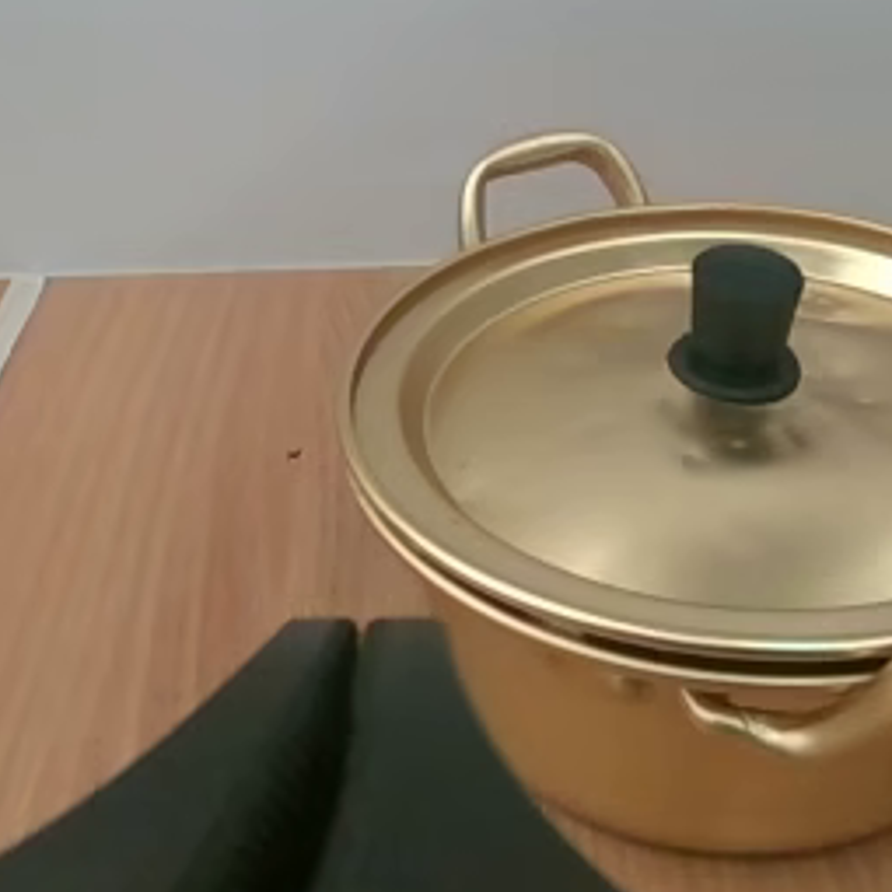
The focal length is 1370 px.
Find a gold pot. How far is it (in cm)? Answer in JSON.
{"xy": [753, 550], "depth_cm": 24.6}
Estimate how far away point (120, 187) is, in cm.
48.7
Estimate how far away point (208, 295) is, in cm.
48.7
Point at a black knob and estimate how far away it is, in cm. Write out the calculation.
Position in the image: (736, 316)
Endpoints: (733, 403), (739, 242)
Apparent span = √((739 - 733)² + (403 - 242)²) = 161 px
Actual span ≈ 3.3 cm
Depth = focal length · actual span / apparent span = 1370 · 3.3 / 161 = 28.1 cm
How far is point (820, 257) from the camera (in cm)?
34.9
